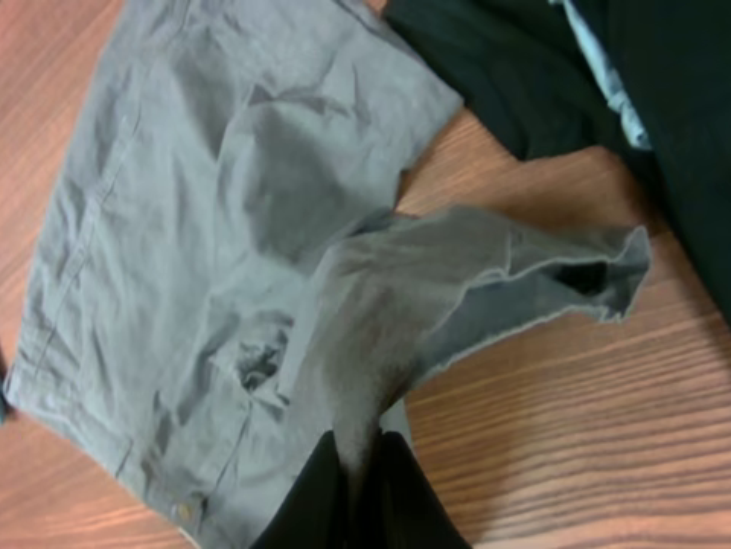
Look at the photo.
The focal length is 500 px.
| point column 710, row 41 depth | 24 centimetres |
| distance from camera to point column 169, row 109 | 39 centimetres |
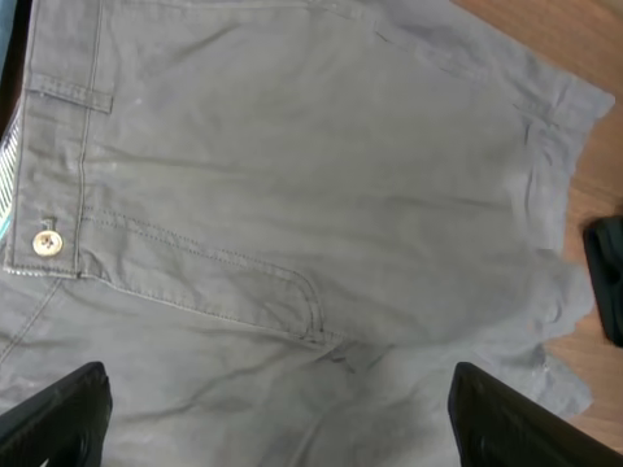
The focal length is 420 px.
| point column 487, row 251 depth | 41 centimetres |
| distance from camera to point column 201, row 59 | 29 centimetres |
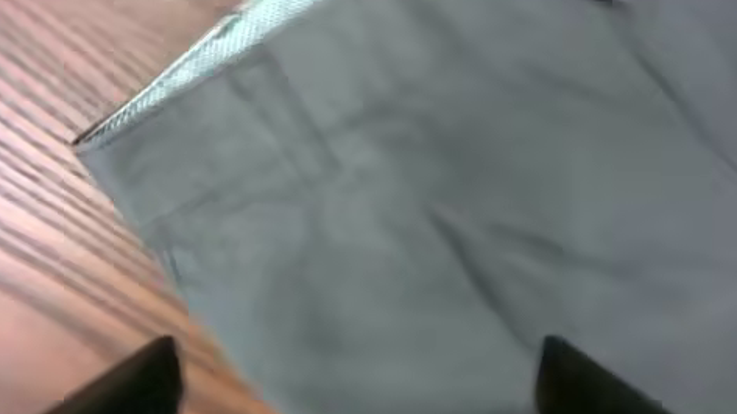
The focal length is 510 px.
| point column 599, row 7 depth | 18 centimetres |
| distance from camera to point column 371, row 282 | 21 centimetres |
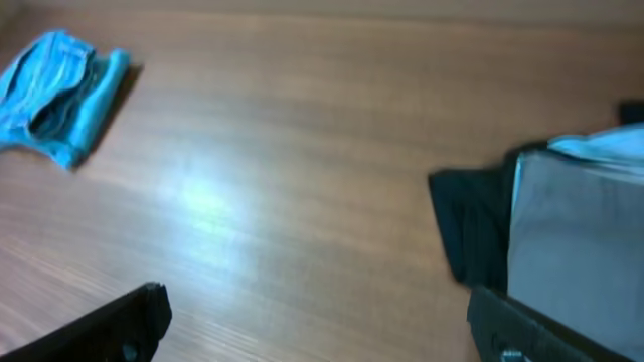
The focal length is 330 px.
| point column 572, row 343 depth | 6 centimetres |
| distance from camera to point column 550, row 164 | 37 centimetres |
